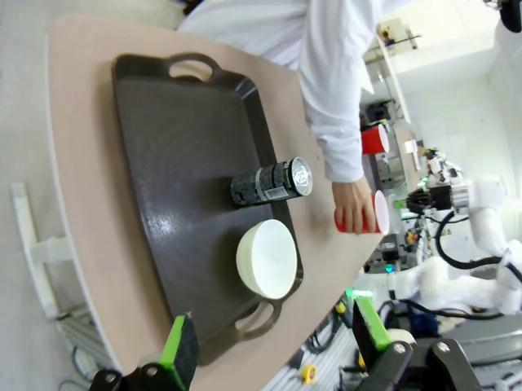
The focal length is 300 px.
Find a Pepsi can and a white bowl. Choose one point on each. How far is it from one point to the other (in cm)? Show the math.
Pepsi can: pixel (269, 184), depth ~ 38.0 cm
White bowl: pixel (267, 259), depth ~ 40.1 cm
Gap across the image ~ 10.2 cm
Depth gap = 40.1 - 38.0 = 2.1 cm
Total distance = sqrt(gap across the image**2 + depth gap**2) = sqrt(10.2**2 + 2.1**2) = 10.4 cm
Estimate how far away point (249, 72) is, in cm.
55.0
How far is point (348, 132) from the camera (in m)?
0.523
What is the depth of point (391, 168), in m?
2.735
